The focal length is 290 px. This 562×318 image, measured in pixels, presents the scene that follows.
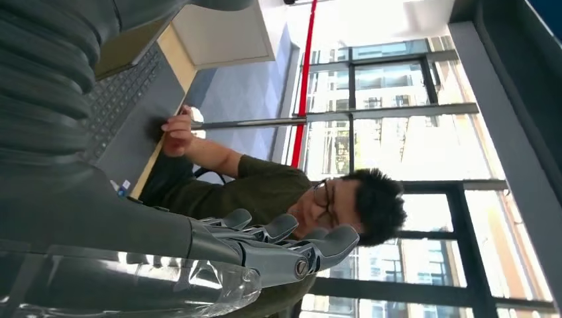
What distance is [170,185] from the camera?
78.3cm

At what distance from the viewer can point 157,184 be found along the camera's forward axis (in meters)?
0.742

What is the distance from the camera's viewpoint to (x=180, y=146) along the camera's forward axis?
620 millimetres

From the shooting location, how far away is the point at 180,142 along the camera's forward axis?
0.613 meters

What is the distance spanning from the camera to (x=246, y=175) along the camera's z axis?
764 mm

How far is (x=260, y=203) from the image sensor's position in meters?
0.690
